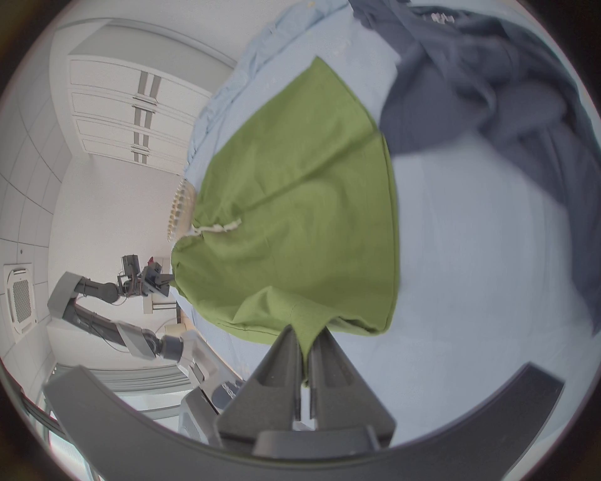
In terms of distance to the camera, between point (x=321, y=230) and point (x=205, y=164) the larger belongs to point (x=205, y=164).
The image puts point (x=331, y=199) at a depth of 15.2 cm.
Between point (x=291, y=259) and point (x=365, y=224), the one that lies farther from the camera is point (x=291, y=259).
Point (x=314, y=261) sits 16.3 cm from the camera.
